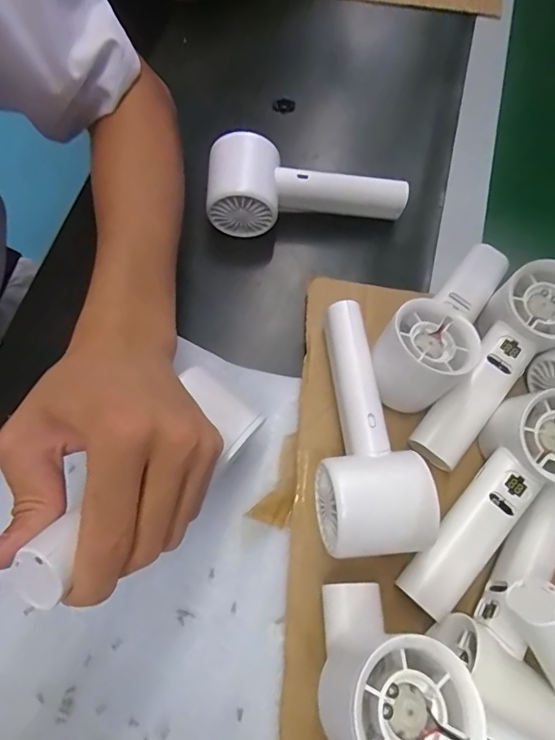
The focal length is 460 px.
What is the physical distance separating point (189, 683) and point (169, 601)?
0.04 meters

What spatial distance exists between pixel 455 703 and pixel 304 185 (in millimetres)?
335

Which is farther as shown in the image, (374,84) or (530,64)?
(530,64)

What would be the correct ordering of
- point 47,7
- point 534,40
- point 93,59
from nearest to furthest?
point 47,7, point 93,59, point 534,40

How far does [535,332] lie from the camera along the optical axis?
302 millimetres

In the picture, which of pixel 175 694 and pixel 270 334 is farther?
pixel 270 334

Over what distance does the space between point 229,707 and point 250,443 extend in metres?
0.15

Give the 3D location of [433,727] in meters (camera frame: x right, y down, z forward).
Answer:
(0.066, 0.151, 0.193)

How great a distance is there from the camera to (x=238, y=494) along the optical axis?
301 mm

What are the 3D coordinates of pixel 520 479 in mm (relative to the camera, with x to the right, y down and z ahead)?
(147, 66, 276)

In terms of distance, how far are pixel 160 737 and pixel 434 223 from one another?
0.42 metres

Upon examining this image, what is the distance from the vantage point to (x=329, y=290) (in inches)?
13.57

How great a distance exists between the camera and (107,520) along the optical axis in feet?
0.58

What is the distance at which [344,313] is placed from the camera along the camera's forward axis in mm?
307

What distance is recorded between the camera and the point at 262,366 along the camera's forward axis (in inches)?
13.15

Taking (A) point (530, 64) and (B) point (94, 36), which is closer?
(B) point (94, 36)

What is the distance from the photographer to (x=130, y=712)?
25.7 centimetres

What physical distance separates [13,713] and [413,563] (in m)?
0.24

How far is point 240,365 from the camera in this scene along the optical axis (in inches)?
13.15

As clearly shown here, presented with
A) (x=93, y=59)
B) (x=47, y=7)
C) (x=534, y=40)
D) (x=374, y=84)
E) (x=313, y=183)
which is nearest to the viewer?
(x=47, y=7)

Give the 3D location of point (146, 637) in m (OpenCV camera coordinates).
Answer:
(-0.078, 0.159, 0.272)

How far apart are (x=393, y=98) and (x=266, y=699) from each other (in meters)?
0.57

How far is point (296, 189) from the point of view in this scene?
36.0 cm
